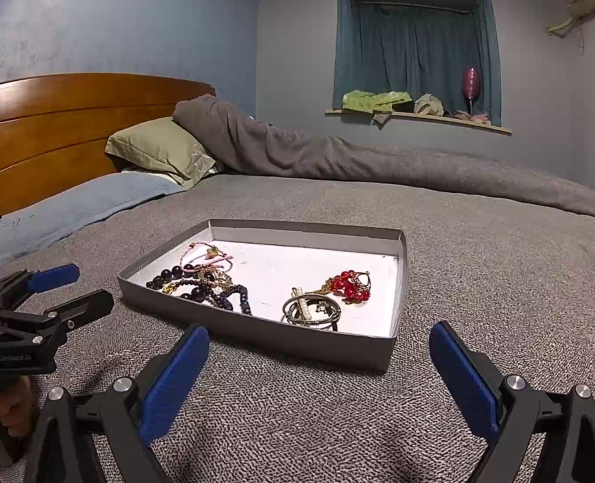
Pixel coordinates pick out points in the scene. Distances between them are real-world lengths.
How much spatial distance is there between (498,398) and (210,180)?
1.042m

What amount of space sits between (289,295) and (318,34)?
8.252 feet

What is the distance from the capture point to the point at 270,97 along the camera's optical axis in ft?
7.493

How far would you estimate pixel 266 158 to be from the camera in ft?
3.265

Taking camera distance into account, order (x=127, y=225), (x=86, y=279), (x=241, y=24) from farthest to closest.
1. (x=241, y=24)
2. (x=127, y=225)
3. (x=86, y=279)

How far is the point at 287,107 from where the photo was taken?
2281 millimetres

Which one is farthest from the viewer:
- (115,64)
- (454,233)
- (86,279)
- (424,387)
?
(115,64)

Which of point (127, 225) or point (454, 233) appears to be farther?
point (127, 225)

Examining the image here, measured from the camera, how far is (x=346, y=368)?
6.99 inches

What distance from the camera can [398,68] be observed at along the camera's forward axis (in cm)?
232.7

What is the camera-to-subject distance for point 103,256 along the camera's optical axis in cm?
38.5

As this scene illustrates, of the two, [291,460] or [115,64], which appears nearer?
[291,460]

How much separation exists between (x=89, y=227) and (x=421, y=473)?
0.749m

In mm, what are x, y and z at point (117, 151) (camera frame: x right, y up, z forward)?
(-763, 383, 930)

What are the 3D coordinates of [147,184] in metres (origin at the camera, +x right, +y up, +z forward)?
(-0.480, 0.183, 0.770)

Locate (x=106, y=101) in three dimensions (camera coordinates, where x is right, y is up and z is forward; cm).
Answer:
(-85.4, 62.1, 87.5)

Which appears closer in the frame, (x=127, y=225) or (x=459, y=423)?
(x=459, y=423)

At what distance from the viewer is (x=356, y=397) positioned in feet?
0.498

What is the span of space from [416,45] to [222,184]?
8.847 feet

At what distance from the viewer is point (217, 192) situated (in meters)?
0.809

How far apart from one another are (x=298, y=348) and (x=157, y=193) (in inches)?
30.18

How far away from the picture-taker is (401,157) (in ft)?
2.744

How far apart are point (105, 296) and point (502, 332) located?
1.019 ft
